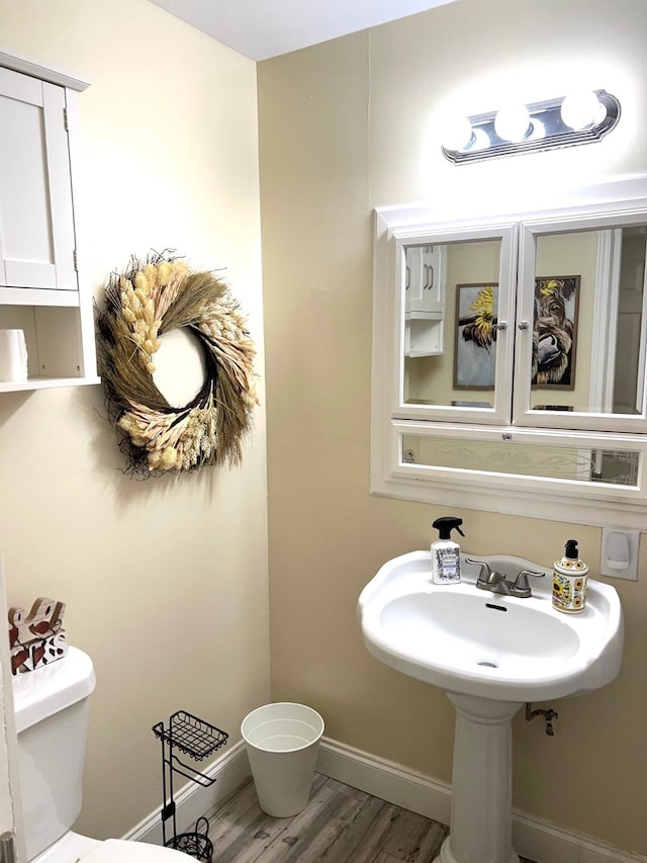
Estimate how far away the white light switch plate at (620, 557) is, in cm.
170.5
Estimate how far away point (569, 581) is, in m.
1.653
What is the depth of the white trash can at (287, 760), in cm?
212.1
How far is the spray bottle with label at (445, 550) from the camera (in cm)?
185.8
